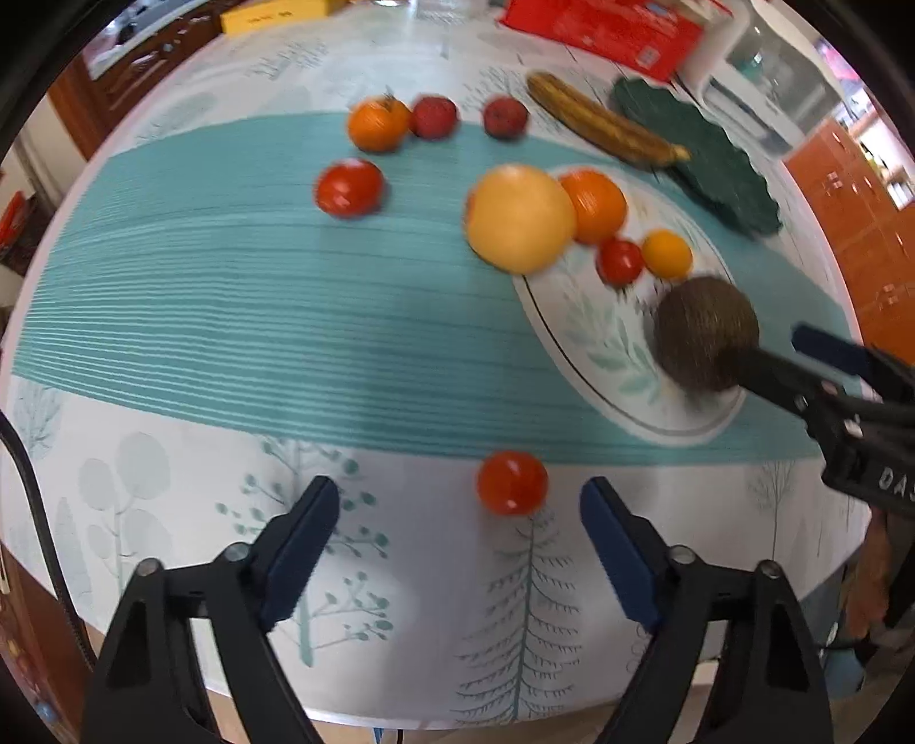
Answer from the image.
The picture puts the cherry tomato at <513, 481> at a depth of one hundred twenty-six millimetres.
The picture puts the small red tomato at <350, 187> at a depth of one hundred forty-six millimetres.
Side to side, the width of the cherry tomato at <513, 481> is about twenty-eight millimetres.
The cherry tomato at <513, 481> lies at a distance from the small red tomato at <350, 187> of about one hundred fifty-two millimetres.
